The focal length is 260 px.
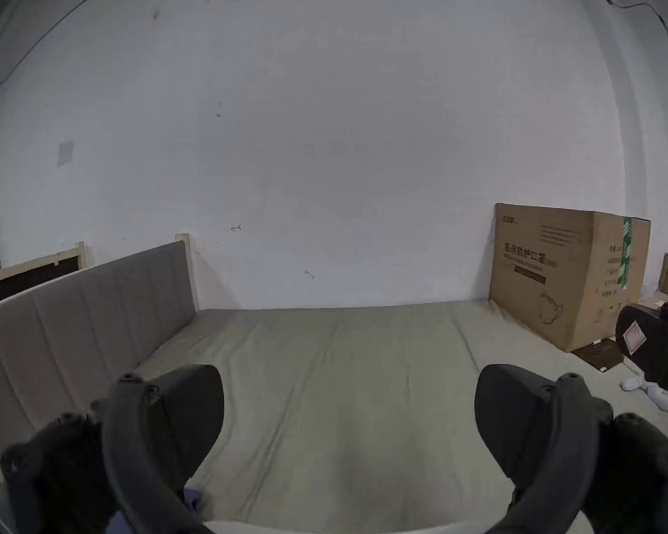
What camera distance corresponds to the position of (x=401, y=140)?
3.284ft

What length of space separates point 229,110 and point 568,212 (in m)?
1.44

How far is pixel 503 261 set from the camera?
41.70 inches

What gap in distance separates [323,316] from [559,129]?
1.66 m

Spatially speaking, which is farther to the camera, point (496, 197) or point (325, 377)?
point (496, 197)

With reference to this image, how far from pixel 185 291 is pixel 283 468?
2.986ft

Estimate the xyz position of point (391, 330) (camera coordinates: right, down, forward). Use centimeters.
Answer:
(21.6, 24.3, 94.5)

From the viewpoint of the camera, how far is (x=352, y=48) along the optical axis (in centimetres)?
88.7

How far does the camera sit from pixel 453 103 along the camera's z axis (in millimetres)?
943

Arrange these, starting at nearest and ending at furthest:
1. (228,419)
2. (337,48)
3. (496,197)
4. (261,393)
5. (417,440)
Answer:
(417,440) < (228,419) < (261,393) < (337,48) < (496,197)

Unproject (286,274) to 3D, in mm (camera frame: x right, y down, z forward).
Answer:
(-216, 36, 1149)

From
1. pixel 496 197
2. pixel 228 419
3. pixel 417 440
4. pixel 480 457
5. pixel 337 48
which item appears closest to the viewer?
pixel 480 457

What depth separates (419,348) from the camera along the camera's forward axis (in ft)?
2.62

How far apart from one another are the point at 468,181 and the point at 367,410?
1041 millimetres

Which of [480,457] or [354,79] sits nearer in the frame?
[480,457]

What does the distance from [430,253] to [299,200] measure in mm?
636

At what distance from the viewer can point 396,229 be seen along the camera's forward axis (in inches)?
43.24

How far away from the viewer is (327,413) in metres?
0.55

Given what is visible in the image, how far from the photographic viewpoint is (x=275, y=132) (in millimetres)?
997

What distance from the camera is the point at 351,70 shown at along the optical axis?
91.8 centimetres

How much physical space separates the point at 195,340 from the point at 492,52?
6.395 ft

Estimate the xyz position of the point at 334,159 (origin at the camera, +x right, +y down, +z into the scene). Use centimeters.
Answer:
(0.0, -45.7, 102.6)

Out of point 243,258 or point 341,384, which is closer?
point 341,384
